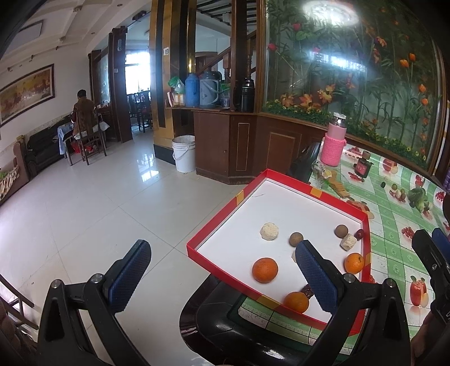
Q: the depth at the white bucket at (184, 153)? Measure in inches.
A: Roughly 72.7 in
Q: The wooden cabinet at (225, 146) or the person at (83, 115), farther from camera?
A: The person
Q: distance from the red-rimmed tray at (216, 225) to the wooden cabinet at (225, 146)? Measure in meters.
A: Roughly 1.375 m
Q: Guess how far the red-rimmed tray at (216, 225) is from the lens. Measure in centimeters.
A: Roughly 26.5 cm
